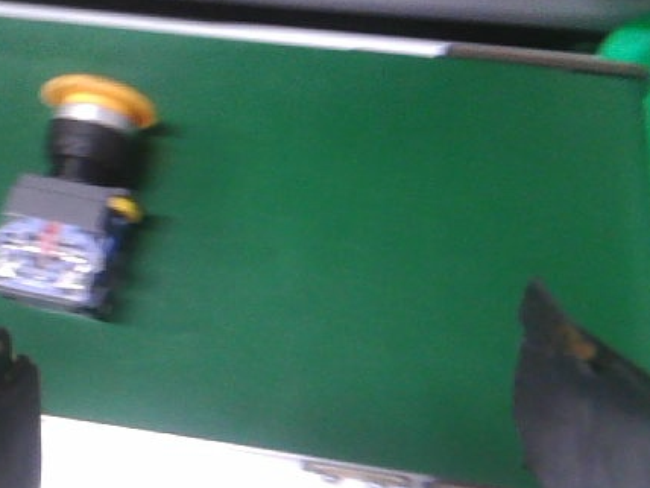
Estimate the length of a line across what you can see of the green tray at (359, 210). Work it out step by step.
True span ≈ 14.3 cm
Edge pixels: (199, 435), (235, 40)
Span in the image = √((235 − 199)² + (435 − 40)²) = 397 px
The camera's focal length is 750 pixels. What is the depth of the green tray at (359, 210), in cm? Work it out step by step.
Distance = focal length × true span / span in the image = 750 × 14.3 / 397 = 27.0 cm
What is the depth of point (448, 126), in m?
0.273
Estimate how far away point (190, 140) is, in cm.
27.3
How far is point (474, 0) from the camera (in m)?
0.326
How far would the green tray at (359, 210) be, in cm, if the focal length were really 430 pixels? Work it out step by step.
Distance = focal length × true span / span in the image = 430 × 14.3 / 397 = 15.5 cm
